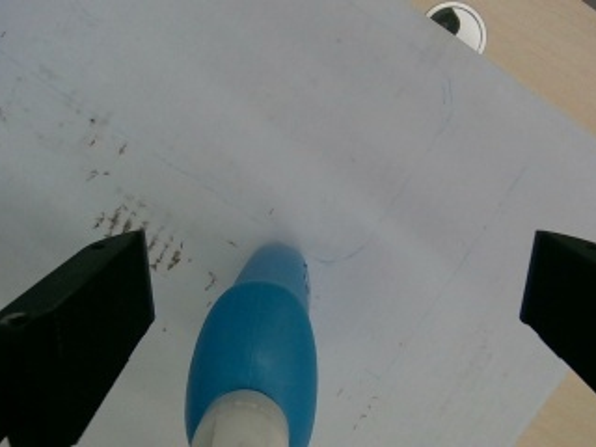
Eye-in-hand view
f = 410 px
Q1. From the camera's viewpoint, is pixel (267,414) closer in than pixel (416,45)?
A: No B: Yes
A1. B: Yes

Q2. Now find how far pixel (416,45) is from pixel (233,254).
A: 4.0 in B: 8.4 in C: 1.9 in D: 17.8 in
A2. B: 8.4 in

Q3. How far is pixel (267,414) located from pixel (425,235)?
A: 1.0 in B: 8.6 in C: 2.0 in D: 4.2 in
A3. B: 8.6 in

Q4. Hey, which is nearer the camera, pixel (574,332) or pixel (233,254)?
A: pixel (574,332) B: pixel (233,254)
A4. A: pixel (574,332)

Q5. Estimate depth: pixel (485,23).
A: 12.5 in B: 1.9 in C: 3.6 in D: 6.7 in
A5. A: 12.5 in

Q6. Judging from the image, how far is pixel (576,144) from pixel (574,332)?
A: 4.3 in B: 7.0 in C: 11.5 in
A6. C: 11.5 in

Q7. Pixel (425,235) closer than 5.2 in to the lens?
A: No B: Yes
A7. A: No

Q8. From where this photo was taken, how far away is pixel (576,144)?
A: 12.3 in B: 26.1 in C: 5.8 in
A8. A: 12.3 in

